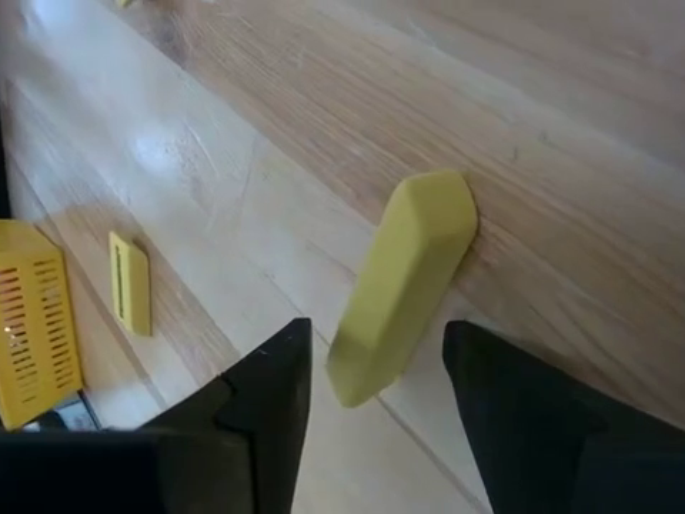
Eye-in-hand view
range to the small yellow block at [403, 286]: 10.2 centimeters
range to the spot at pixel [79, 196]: 29.3 centimeters
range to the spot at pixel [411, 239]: 9.7 centimeters
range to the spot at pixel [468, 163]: 10.1 centimeters
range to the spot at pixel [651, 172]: 7.8 centimeters
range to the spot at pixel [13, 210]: 45.1 centimeters
